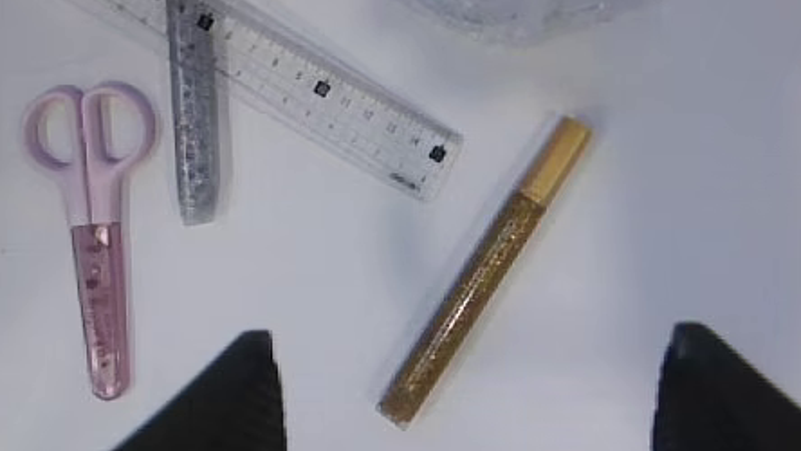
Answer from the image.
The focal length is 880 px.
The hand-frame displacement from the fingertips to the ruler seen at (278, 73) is 0.066 metres left, 0.033 metres down and 0.222 metres forward.
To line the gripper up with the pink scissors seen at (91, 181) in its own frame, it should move 0.143 metres left and 0.076 metres down.
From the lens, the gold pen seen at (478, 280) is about 0.321 metres away.
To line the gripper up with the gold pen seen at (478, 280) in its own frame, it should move 0.008 metres right and 0.097 metres down.
